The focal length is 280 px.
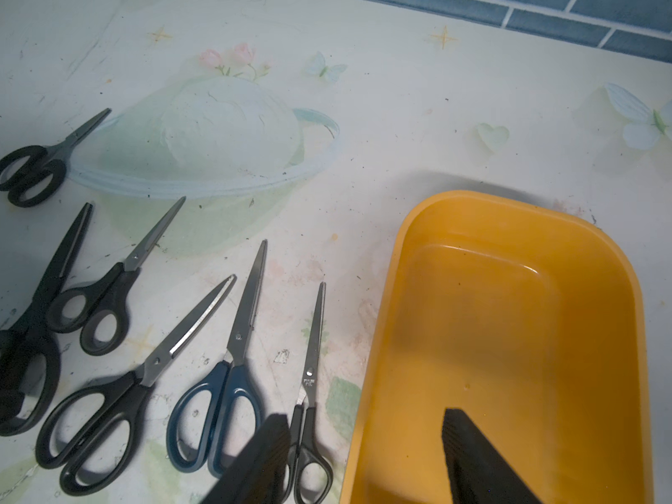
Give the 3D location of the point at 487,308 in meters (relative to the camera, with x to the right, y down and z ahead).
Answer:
(0.132, 0.046, 0.235)

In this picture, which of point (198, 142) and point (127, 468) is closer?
point (127, 468)

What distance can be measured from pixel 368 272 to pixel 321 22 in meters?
0.303

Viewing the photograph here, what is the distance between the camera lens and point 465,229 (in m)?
0.232

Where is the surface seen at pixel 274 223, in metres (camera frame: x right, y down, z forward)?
(-0.057, -0.025, 0.274)

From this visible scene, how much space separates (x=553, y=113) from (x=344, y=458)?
38.6cm

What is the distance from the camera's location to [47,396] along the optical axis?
23.1 cm

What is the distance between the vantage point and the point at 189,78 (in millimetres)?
335

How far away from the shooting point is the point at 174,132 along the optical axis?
12.26 inches

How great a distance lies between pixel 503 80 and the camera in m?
0.320

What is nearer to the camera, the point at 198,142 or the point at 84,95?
the point at 198,142

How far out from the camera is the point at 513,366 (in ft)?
0.721

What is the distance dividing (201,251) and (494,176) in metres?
0.293

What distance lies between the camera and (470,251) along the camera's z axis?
0.821ft

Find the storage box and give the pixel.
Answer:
(392, 305)

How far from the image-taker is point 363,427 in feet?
0.550

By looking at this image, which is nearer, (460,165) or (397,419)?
(397,419)

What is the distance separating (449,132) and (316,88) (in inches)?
6.06
